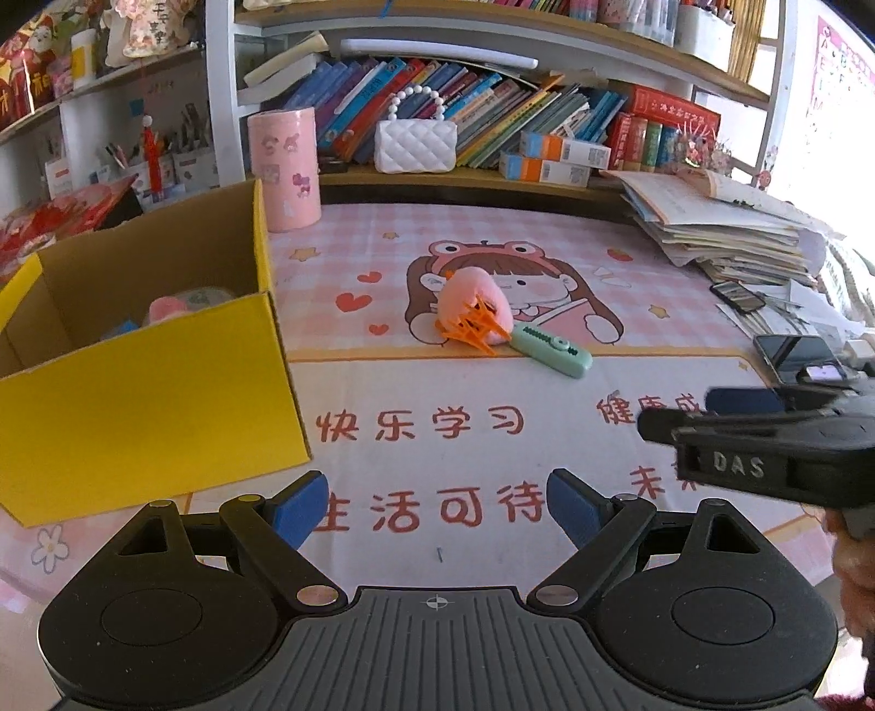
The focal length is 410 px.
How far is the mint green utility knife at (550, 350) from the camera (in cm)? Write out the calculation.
True size ≈ 6.7 cm
Edge pixels: (512, 332), (589, 368)
Size in the image = √((589 - 512)² + (368 - 332)²) = 85 px
Distance from the camera = focal length × true size / size in the image = 410 × 6.7 / 85 = 32.3 cm
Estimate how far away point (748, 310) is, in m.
0.411
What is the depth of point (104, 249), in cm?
25.4
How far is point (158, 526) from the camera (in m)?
0.075
